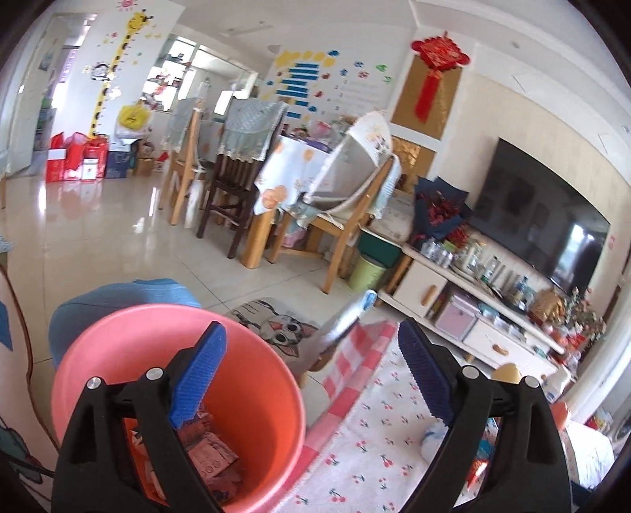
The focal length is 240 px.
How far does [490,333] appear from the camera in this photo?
3.721 ft

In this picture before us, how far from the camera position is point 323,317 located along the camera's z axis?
1.238 meters

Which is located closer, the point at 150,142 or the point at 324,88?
the point at 324,88

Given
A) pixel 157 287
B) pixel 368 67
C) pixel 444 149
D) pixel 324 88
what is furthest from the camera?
pixel 324 88

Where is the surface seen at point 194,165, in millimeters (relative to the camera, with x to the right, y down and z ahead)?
(-804, -631, 1436)

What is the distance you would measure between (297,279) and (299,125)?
1458 millimetres

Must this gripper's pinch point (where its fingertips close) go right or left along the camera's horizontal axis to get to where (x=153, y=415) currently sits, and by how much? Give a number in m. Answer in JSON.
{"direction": "left", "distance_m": 0.045}

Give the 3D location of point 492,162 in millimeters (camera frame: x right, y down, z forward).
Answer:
(1231, -650, 1207)

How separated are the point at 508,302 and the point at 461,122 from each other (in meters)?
1.290

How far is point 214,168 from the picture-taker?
1368 mm

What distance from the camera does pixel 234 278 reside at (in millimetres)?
1273

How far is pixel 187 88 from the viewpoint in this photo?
120.09 inches

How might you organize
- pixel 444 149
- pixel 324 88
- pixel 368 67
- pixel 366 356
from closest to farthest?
pixel 366 356 → pixel 444 149 → pixel 368 67 → pixel 324 88

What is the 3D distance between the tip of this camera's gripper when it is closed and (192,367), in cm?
7.1

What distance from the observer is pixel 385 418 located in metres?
0.245

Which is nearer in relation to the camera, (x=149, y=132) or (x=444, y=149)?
(x=444, y=149)

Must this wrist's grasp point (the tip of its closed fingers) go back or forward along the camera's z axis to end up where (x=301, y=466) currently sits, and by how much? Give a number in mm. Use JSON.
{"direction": "forward", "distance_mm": 31}

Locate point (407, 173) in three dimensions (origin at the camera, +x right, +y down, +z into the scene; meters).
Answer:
(0.698, -0.610, 1.582)

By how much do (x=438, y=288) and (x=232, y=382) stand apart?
4.479 ft

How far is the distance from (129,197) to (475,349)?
296.4cm

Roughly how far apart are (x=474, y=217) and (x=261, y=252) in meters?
1.414

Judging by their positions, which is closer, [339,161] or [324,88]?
[339,161]

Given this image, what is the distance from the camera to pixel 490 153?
124.1 cm

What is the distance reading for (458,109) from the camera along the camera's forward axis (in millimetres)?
1287

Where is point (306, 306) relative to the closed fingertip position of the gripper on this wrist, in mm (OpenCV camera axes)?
(-27, 222, 1150)

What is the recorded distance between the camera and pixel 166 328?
22.3 cm

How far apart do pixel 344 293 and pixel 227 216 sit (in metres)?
0.902
